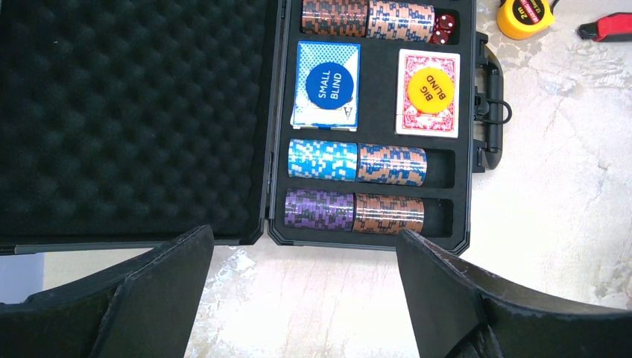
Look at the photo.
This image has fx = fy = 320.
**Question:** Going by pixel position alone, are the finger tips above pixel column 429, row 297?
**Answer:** Yes.

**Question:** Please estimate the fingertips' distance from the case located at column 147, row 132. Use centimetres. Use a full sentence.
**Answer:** The case located at column 147, row 132 lies roughly 18.8 centimetres from the fingertips.

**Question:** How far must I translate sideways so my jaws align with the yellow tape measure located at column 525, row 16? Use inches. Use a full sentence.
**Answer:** The off-center distance of the yellow tape measure located at column 525, row 16 from the gripper centerline is 10.2 inches to the right.

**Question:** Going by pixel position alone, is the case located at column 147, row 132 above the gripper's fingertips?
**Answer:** Yes.

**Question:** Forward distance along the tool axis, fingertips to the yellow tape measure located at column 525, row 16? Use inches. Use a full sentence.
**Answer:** In the pointing direction, the distance still to close between the jaws and the yellow tape measure located at column 525, row 16 is 12.9 inches.

